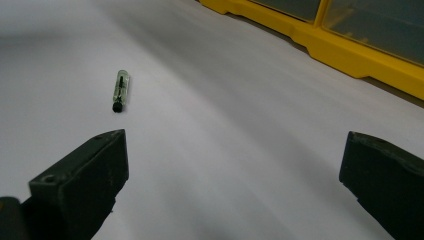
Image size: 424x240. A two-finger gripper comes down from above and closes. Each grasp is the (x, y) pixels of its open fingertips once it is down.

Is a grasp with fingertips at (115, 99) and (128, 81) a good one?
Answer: No

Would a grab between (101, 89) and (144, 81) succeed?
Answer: Yes

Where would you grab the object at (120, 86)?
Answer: [[109, 91], [135, 88]]

